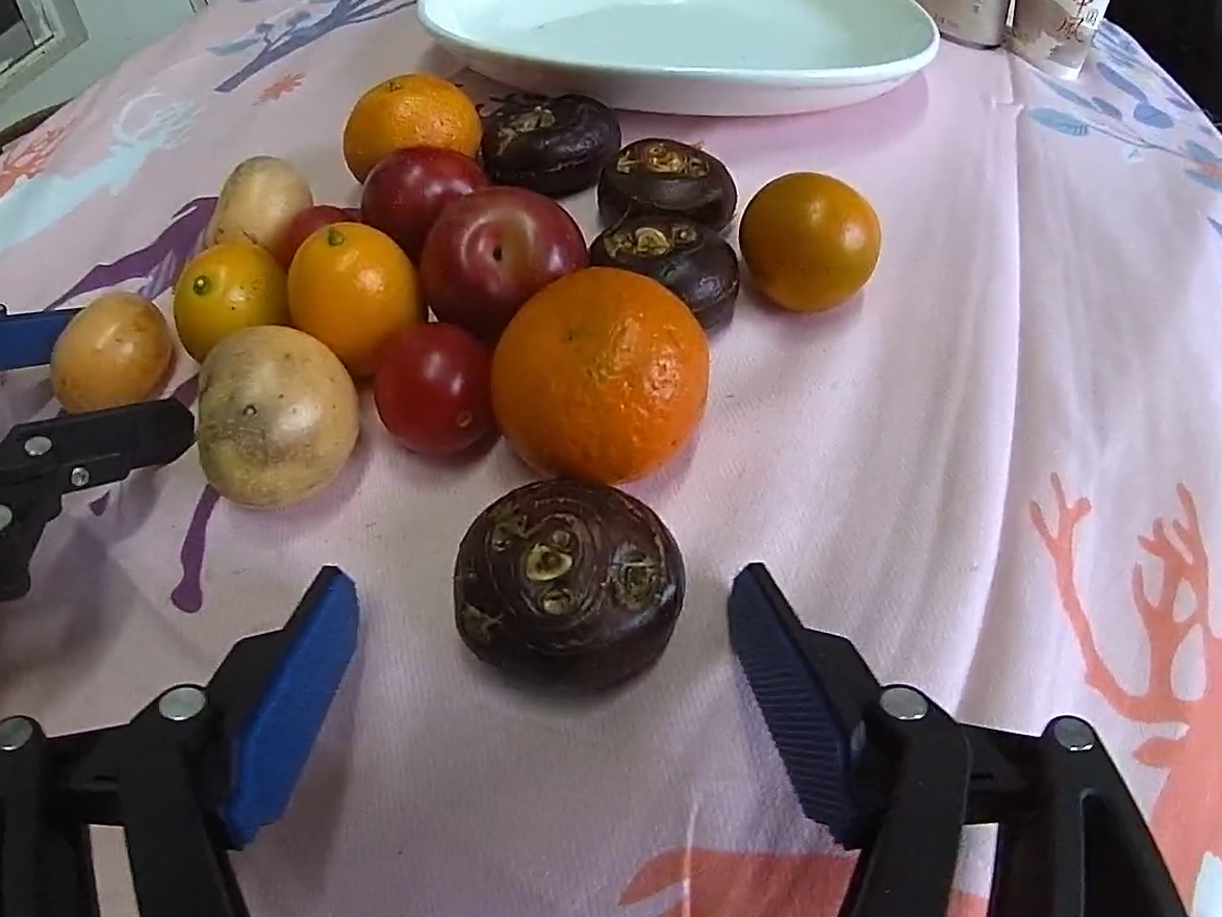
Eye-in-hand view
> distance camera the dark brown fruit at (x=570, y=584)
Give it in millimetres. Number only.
106
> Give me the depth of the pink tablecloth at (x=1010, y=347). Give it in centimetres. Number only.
14.8
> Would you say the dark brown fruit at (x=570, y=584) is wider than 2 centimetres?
yes
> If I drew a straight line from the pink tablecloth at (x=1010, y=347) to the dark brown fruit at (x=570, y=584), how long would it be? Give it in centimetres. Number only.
14.3
